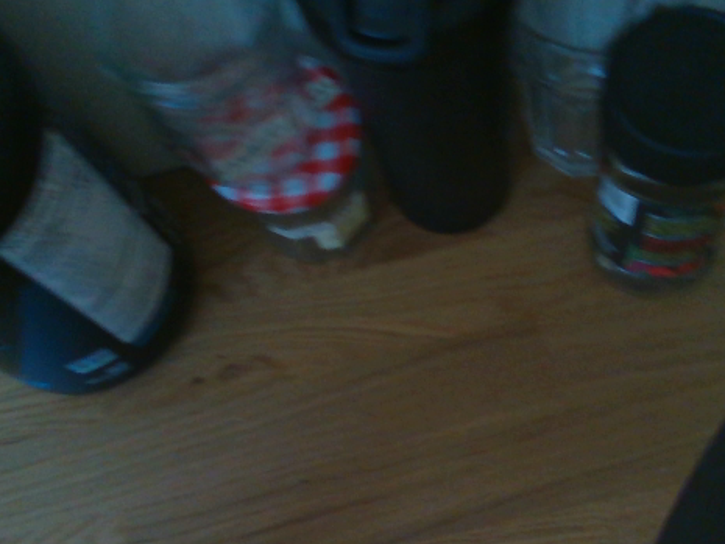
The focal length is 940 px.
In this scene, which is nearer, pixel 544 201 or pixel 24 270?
pixel 24 270

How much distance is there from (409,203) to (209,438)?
0.168 meters

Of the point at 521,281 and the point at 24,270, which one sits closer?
the point at 24,270

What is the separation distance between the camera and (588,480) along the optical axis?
487 mm

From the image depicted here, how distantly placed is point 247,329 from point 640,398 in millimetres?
216

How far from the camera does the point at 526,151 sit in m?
0.553

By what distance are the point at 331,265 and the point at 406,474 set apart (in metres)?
0.126

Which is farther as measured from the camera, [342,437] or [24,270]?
[342,437]

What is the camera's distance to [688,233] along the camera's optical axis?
0.434 m

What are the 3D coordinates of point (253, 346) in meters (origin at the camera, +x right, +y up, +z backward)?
(-0.061, -0.042, -0.525)

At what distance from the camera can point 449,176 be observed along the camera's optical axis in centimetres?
47.5

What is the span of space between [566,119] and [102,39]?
9.24 inches

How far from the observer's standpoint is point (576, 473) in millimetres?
489

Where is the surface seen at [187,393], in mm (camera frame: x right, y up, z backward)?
(-97, -67, -519)

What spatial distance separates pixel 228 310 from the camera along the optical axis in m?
0.534

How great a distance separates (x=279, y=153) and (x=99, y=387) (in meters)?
0.171

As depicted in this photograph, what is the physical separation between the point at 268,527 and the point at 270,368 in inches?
3.38

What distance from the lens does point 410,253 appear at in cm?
53.6

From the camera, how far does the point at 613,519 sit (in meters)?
0.480

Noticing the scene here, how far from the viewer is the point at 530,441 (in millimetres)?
495

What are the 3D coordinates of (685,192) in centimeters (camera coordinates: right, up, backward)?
(13.3, 3.3, -39.4)
